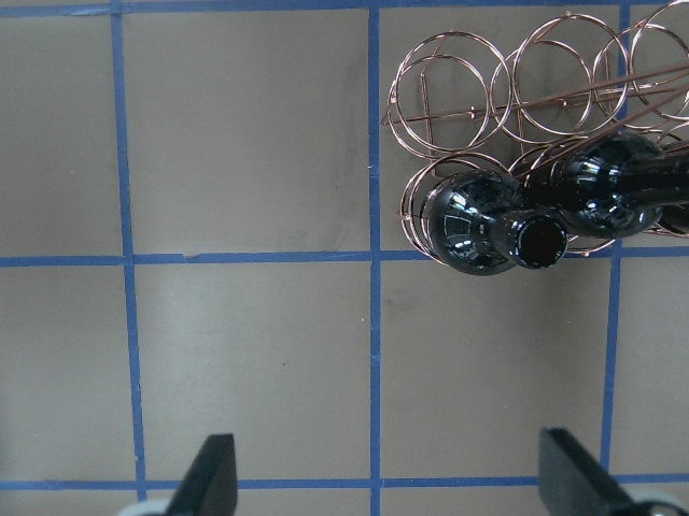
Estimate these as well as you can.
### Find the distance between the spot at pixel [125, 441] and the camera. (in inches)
About 20.3 in

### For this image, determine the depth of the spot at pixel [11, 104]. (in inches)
About 18.7 in

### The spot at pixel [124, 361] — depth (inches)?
About 19.9 in

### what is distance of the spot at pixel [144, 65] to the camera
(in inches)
About 18.5 in

